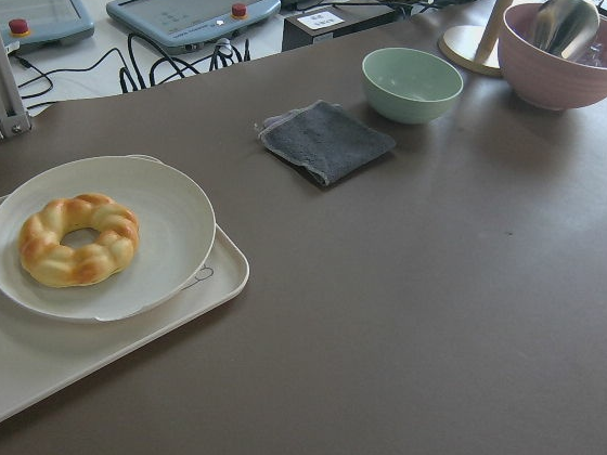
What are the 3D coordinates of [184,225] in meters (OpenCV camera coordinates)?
(-0.117, -0.002, 0.494)

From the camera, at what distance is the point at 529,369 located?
0.442 metres

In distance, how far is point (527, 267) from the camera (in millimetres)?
528

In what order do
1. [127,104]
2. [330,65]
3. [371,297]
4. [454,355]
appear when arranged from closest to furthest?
[454,355]
[371,297]
[127,104]
[330,65]

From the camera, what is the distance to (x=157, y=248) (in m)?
0.474

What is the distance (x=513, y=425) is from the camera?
1.327ft

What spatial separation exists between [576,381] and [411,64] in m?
0.459

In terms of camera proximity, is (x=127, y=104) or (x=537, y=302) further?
(x=127, y=104)

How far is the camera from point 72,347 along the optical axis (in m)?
0.397

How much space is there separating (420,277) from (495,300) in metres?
0.075

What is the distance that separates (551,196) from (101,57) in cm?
76.3

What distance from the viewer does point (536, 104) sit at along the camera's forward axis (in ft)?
2.392

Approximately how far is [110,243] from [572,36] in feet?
2.148

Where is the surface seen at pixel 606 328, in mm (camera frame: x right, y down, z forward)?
(288, 97, 484)

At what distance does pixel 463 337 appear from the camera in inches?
17.96

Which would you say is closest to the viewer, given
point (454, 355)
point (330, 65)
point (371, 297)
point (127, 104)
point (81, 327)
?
point (81, 327)

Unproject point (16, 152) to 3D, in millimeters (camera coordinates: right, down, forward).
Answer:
(-315, -83, 547)

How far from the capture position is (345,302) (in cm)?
46.6

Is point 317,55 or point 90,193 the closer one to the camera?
point 90,193

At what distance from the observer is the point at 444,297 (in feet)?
1.591

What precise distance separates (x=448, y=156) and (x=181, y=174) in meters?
0.335

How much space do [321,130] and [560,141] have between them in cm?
33.5

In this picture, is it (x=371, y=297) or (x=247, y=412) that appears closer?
(x=247, y=412)
